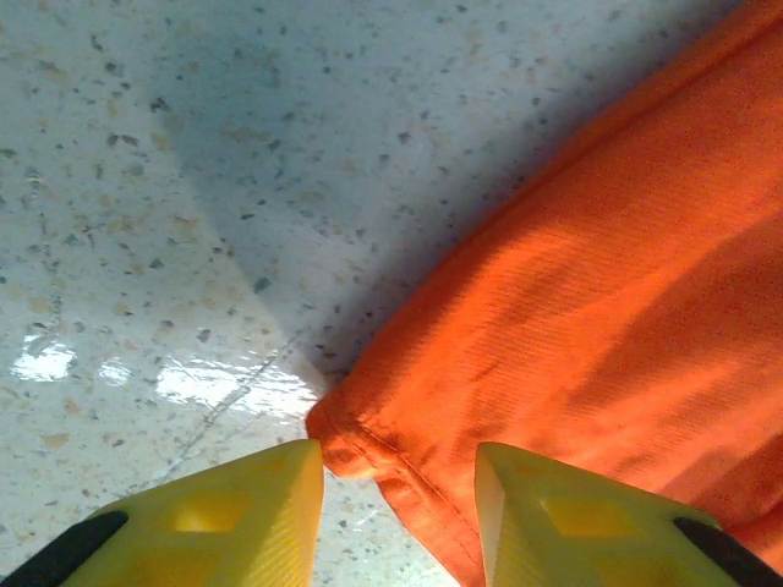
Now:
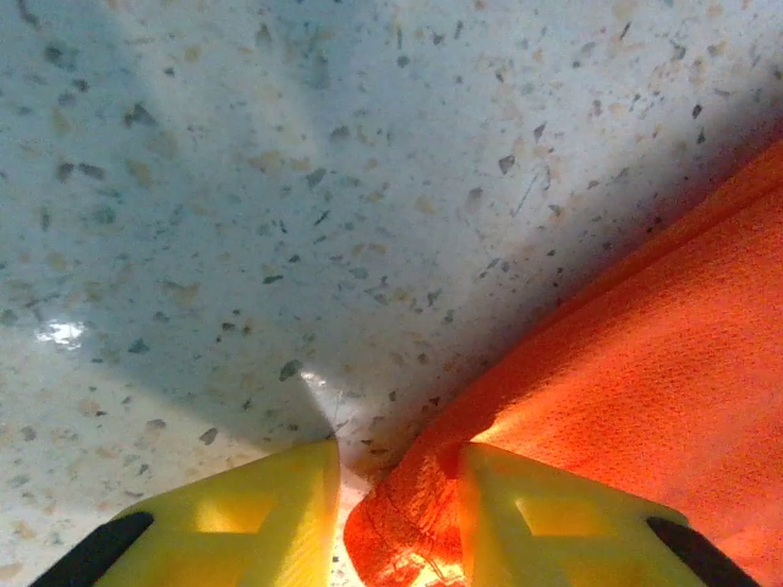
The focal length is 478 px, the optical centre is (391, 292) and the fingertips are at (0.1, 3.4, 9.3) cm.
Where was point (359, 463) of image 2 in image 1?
[315, 363]
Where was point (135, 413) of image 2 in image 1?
[152, 315]
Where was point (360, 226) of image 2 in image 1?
[305, 180]
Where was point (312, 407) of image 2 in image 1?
[278, 316]
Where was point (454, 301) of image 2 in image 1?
[376, 236]
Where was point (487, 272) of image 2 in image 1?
[398, 214]
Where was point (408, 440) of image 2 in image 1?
[352, 348]
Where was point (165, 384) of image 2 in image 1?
[174, 293]
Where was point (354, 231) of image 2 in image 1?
[301, 183]
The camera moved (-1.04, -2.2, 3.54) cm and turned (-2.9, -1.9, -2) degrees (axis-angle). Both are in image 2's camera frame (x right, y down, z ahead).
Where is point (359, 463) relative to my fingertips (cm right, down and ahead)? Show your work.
Same point in image 1: (315, 363)
Lens distortion: small
Without the rotation = (315, 363) rotated by (2.9, 1.9, 2) degrees = (330, 336)
Shift in y = 336 - 463 = -127 px
Pixels from centre = 336 - 292 = 44 px
Depth = (focal length × move down - pixels from centre × move ahead) / shift = (478 × (-2.2) - 44 × 3.54) / (-127) = (-1051.6 - 155.76) / (-127) = -1207.36 / (-127) = 9.5 cm
Right of the camera = (x - centre x) × depth / focal length = (359 - 391) × 9.5 / 478 = -0.6 cm
Down from the camera = (y - centre y) × depth / focal length = (463 - 292) × 9.5 / 478 = 3.4 cm
Offset = (right, down, depth) - fingertips = (-0.6, 3.4, 9.5) - (0.1, 3.4, 9.3) = (-0.7, 0.0, 0.2) cm
Would closing now pinch that exact spot? yes
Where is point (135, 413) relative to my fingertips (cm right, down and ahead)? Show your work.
Same point in image 1: (152, 315)
Lens distortion: small
Without the rotation = (152, 315) rotated by (2.9, 1.9, 2) degrees = (171, 283)
Shift in y = 283 - 413 = -130 px
Pixels from centre = 283 - 292 = -9 px
Depth = (focal length × move down - pixels from centre × move ahead) / shift = (478 × (-2.2) - (-9) × 3.54) / (-130) = (-1051.6 - (-31.86)) / (-130) = -1019.74 / (-130) = 7.8 cm
Right of the camera = (x - centre x) × depth / focal length = (135 - 391) × 7.8 / 478 = -4.2 cm
Down from the camera = (y - centre y) × depth / focal length = (413 - 292) × 7.8 / 478 = 2.0 cm
Offset = (right, down, depth) - fingertips = (-4.2, 2.0, 7.8) - (0.1, 3.4, 9.3) = (-4.3, -1.4, -1.5) cm
Would closing now pinch that exact spot? no
